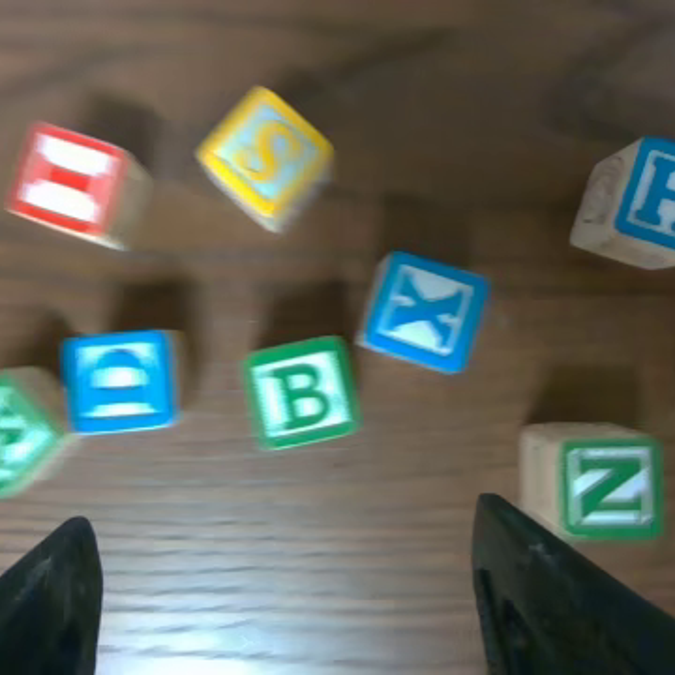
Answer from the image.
To line up with the blue cube @ 430,297, the gripper must shift right.
The side offset from the fingertips to the green cube @ 297,374 works out to 8 mm right.
Getting the TCP in line with the yellow cube @ 263,152 takes 2 mm left and 45 mm up.
The up/down offset of the blue cube @ 430,297 from the tool axis, in the gripper's own frame, is 6 mm up.
The approach depth from the fingertips to the green cube @ 297,374 is about 91 mm.
Counting only the direction the gripper points, the yellow cube @ 263,152 is ahead of the jaw tips by 118 mm.
